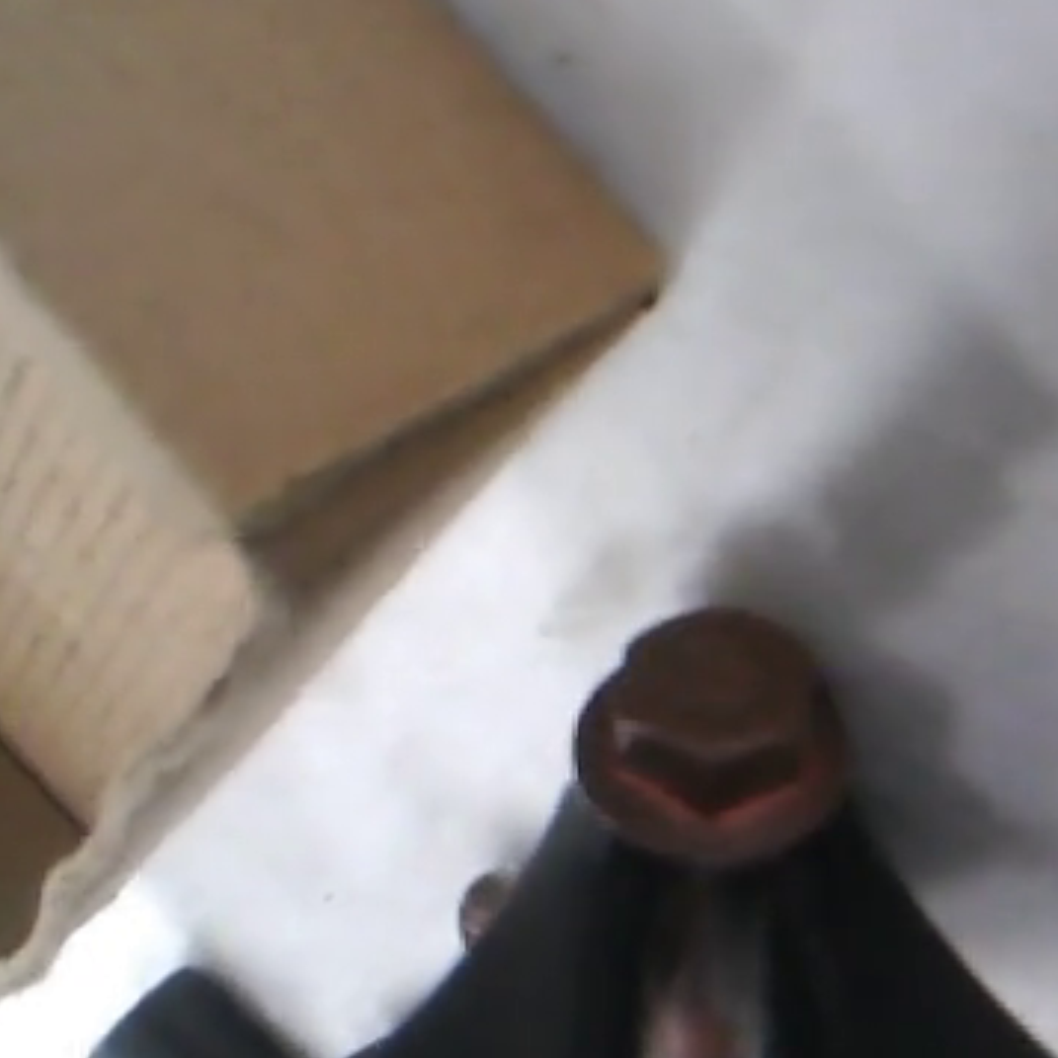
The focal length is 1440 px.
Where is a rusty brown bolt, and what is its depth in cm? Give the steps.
Pixel: (703, 739)
Edges: (592, 802), (825, 686)
Size in pixels = √((825 - 592)² + (802 - 686)²) = 260 px
Real size ≈ 1.9 cm
Distance from the camera = focal length · real size / size in pixels = 1440 · 1.9 / 260 = 10.5 cm
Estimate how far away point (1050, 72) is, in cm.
8.0
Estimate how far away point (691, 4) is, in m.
0.090
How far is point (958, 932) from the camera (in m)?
0.114
